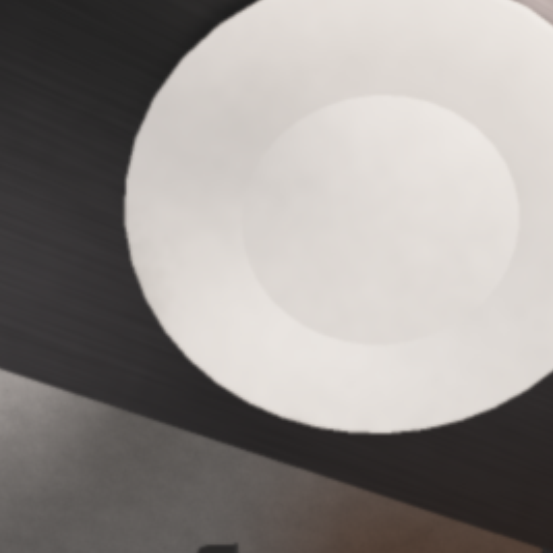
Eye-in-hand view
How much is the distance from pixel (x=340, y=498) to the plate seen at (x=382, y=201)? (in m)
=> ~1.264m
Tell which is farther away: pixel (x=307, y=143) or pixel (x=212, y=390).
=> pixel (x=212, y=390)
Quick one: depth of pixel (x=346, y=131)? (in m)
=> ~0.273m
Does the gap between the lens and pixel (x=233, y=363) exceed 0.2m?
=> yes
